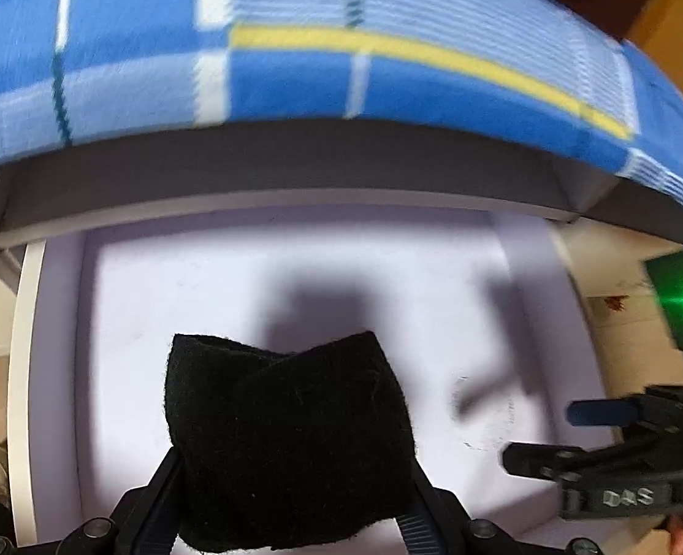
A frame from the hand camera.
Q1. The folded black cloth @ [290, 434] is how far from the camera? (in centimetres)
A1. Approximately 8.1 cm

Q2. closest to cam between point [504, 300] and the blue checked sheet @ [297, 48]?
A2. The blue checked sheet @ [297, 48]

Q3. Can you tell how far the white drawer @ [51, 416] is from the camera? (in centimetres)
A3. Approximately 16.3 cm

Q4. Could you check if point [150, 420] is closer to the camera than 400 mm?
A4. Yes

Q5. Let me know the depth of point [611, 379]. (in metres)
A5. Approximately 0.256 m

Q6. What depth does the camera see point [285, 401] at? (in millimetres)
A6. Approximately 85 mm

